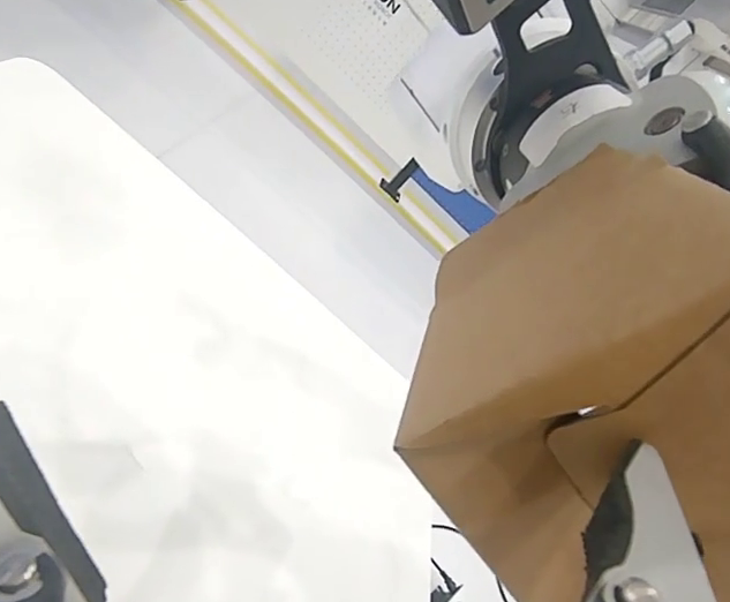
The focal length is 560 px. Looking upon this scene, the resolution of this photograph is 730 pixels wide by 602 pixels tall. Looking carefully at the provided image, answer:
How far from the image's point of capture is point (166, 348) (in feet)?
1.471

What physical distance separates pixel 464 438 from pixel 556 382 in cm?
2.1

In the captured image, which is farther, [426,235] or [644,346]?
[426,235]

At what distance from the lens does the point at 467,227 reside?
10.899 ft

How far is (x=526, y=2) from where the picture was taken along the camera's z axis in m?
0.211

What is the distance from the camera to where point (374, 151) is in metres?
3.159

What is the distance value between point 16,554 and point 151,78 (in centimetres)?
235.1

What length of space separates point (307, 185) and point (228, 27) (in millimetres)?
1037

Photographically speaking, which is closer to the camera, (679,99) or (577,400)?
(577,400)

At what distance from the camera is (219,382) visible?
0.467m

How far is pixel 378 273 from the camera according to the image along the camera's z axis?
2.438 meters

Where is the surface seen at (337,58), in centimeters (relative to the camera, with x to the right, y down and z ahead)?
(-13.9, -117.0, 295.7)

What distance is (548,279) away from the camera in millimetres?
130

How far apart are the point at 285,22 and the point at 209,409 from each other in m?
2.862

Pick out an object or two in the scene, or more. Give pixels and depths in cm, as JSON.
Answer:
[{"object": "carton", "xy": [648, 351], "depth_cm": 9.7}]

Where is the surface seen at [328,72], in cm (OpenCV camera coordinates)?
(-18.8, -112.3, 299.9)

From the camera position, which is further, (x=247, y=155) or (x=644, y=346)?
(x=247, y=155)

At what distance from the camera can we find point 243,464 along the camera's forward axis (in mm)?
426
